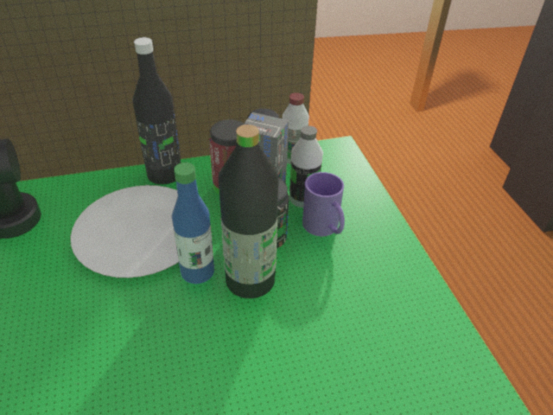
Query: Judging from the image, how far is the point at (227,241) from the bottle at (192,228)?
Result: 5.9 cm.
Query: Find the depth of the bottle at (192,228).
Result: 78.3 cm.
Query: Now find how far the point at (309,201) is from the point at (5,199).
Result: 55.2 cm.
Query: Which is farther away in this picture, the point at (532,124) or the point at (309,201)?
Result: The point at (532,124).
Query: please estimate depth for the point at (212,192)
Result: 105.4 cm.
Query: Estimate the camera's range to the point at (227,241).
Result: 77.9 cm.
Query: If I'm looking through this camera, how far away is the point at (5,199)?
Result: 90.8 cm.
